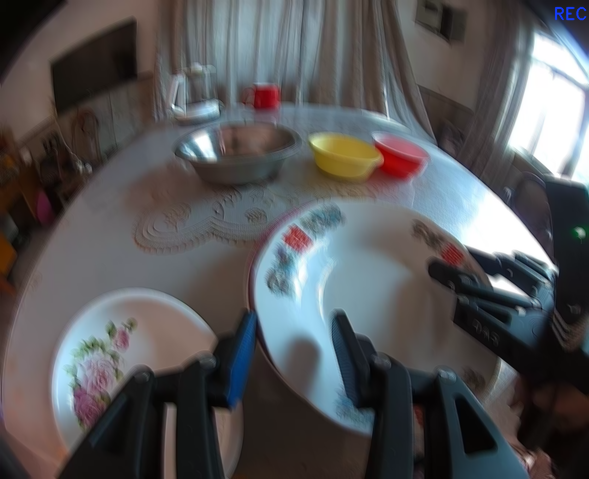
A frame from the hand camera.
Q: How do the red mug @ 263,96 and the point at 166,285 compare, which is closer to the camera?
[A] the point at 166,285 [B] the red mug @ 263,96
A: A
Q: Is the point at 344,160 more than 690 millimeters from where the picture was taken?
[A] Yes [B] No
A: B
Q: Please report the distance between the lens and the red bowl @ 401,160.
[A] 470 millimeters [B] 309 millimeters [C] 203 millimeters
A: B
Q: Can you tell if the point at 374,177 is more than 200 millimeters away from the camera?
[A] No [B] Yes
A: B
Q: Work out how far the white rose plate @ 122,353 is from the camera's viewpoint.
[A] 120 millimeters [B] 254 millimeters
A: A
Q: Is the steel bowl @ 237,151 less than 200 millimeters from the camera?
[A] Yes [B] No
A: B
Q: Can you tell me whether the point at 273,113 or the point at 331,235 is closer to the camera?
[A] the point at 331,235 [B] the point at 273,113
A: A
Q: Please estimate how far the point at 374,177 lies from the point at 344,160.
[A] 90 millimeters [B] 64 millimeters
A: A
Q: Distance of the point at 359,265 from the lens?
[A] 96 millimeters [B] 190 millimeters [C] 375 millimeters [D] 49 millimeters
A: B
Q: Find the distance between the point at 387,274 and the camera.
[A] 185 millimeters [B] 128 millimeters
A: A
